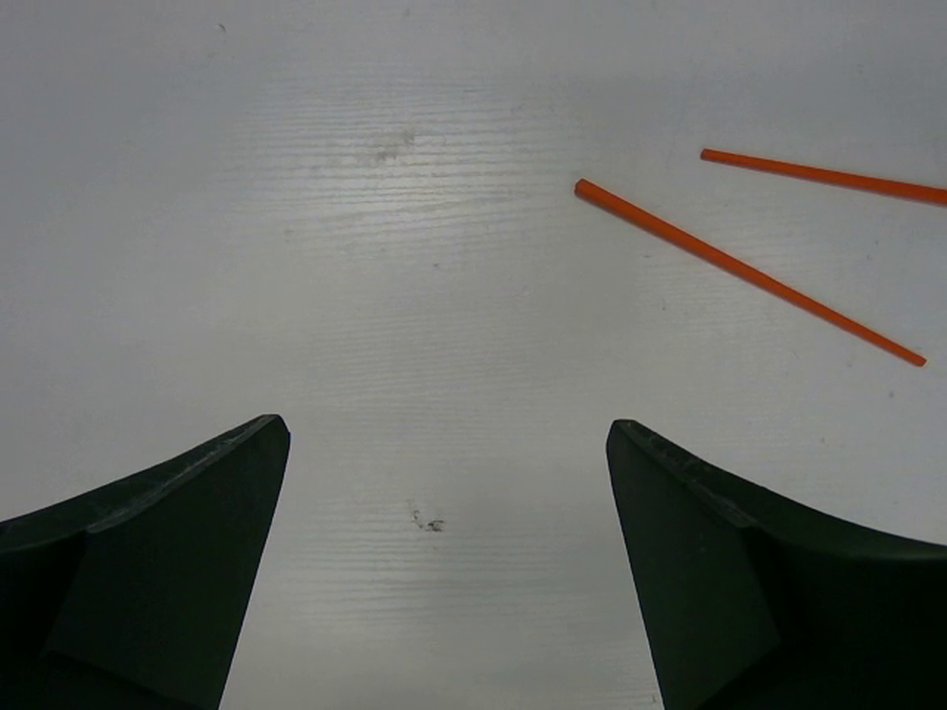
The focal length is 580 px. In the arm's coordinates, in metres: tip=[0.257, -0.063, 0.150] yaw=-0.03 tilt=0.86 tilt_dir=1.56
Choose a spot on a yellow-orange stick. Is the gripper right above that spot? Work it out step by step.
Yellow-orange stick: pixel (586, 191)
Going straight down, the gripper lands at: (461, 392)
Gap right in the image ≈ 0.059 m
Gap up in the image ≈ 0.097 m
Image right, in the arm's axes = (cos(yaw), sin(yaw)) = (cos(-0.03), sin(-0.03)) = (1.000, -0.030)
Image up, in the arm's axes = (-sin(yaw), cos(yaw)) = (0.030, 1.000)
Move = gap right × image right + gap up × image up = 0.059 × (1.000, -0.030) + 0.097 × (0.030, 1.000) = (0.062, 0.095) m
Goal = tip + move = (0.257, -0.063) + (0.062, 0.095) = (0.319, 0.032) m
Length of the move = √(0.062² + 0.095²) = 0.113 m
Lined up (within 0.02 m)? 0.113 ≥ 0.02, so no
